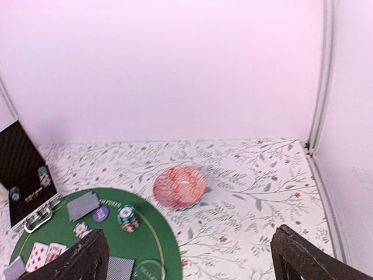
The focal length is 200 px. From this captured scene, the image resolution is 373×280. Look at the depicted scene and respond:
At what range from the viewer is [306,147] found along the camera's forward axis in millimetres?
547

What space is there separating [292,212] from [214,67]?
0.390 metres

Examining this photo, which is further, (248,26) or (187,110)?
(187,110)

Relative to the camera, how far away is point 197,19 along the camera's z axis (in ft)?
1.358

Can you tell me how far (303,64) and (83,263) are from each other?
1.821 feet

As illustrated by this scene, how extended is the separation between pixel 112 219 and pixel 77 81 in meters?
0.444

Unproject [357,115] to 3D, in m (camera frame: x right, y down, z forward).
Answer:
(0.355, -0.049, 0.307)

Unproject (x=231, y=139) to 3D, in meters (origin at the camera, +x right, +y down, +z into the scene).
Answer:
(0.136, 0.003, 0.602)

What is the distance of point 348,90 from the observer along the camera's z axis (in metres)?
0.334

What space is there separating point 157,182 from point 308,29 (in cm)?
51.9

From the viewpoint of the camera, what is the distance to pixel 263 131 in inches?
22.44

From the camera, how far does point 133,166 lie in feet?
1.891

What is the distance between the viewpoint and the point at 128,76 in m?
0.533

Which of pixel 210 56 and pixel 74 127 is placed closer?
pixel 210 56

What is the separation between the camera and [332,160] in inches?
16.95

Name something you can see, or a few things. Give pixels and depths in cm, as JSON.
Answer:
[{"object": "pink dish", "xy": [179, 186], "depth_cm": 46.9}]

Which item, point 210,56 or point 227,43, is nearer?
point 227,43

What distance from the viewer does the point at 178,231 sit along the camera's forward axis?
38.8cm
